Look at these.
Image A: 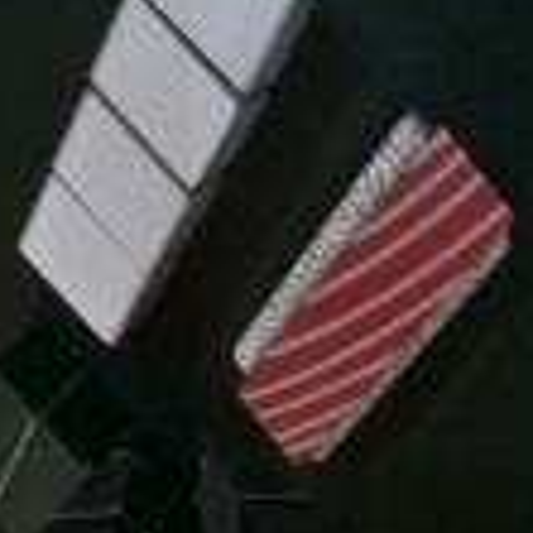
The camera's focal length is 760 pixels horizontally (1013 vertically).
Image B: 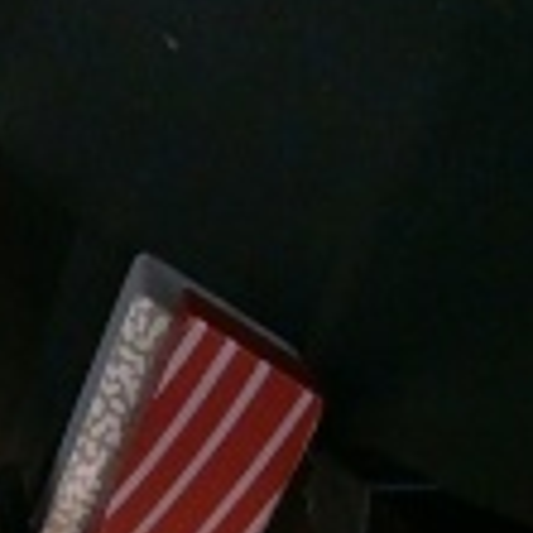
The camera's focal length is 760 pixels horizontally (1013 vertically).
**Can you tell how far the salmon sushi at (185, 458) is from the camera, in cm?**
Roughly 13.2 cm.

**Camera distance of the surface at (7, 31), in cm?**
About 14.0 cm from the camera.

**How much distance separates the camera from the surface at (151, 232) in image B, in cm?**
Looks like 15.0 cm.

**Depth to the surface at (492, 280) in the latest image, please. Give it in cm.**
15.9 cm or so.

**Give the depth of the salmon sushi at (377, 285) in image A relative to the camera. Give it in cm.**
Maybe 21.7 cm.

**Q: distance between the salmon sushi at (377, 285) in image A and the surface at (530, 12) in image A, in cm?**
Best guess: 6.8 cm.

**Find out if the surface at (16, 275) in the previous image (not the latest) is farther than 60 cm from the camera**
Nope.

